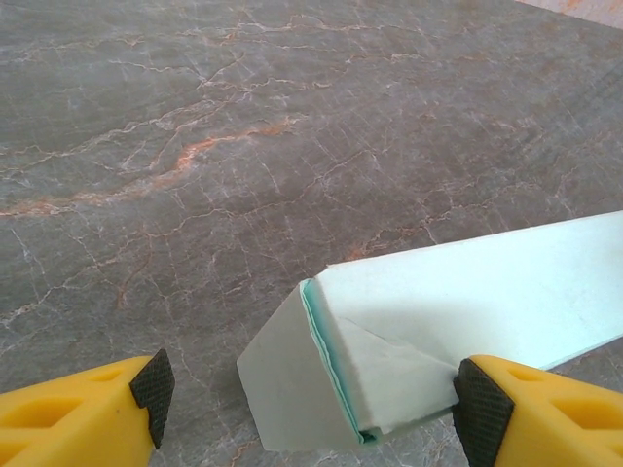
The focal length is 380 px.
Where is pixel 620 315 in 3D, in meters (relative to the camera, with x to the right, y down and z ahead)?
(0.102, 0.027, 0.124)

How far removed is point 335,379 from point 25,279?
0.15 meters

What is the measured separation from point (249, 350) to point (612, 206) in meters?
0.35

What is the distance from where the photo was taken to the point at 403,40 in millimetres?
353

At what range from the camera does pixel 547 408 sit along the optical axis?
0.215 ft

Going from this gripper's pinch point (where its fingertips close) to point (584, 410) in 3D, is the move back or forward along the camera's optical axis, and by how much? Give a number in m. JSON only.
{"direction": "back", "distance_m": 0.024}

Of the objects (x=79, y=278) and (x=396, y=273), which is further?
(x=79, y=278)

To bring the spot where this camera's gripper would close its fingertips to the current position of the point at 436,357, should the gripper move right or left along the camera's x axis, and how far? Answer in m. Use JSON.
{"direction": "right", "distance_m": 0.031}

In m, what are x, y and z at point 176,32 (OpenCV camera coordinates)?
(-0.090, -0.140, 0.264)

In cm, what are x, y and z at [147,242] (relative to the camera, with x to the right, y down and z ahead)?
(-7.9, 0.4, 19.0)

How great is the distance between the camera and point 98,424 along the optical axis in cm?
6.5

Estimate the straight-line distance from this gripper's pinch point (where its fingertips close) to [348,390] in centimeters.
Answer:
1.0

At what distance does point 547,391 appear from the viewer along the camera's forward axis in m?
0.07

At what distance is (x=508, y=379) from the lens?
7.6 centimetres

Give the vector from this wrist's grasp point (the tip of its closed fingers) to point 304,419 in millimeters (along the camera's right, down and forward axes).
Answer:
(-2, 20, 19)

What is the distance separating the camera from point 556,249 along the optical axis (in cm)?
12.9

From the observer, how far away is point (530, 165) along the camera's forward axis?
32.5cm

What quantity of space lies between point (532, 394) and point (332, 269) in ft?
0.17

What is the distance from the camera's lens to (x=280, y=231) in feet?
0.71

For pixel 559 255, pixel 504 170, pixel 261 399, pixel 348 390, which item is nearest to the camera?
pixel 348 390

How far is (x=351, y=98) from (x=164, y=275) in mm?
192

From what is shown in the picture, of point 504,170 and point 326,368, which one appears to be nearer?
point 326,368

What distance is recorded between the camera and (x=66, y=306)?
0.17 meters

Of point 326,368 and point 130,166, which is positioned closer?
point 326,368

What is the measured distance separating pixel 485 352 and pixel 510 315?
0.054 feet

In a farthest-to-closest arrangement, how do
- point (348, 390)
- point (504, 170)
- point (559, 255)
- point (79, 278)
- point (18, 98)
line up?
point (504, 170), point (18, 98), point (79, 278), point (559, 255), point (348, 390)

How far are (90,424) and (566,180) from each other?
38.4 cm
